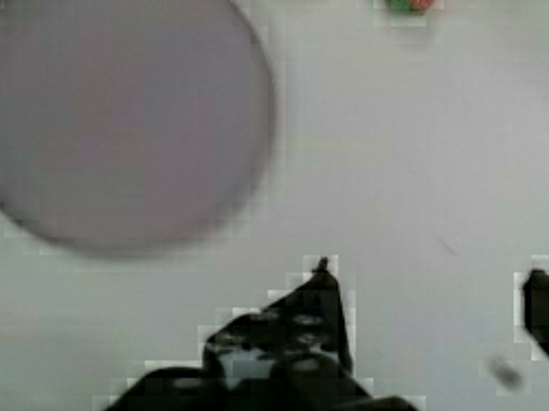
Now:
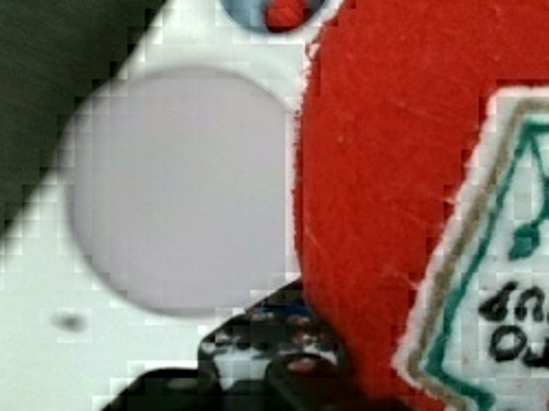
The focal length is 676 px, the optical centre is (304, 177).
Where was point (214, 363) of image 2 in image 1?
on the gripper
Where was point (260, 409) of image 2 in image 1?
on the gripper
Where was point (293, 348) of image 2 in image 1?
on the gripper
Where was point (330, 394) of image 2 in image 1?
on the gripper
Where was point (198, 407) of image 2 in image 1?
on the gripper
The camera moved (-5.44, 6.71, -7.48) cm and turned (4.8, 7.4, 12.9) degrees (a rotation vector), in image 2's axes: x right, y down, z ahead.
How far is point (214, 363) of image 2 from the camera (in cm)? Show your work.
Same point in image 1: it moves with the camera, so can't triangulate
Depth ≈ 11.3 cm
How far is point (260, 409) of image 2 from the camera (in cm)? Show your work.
Same point in image 1: it moves with the camera, so can't triangulate
Depth ≈ 10.7 cm
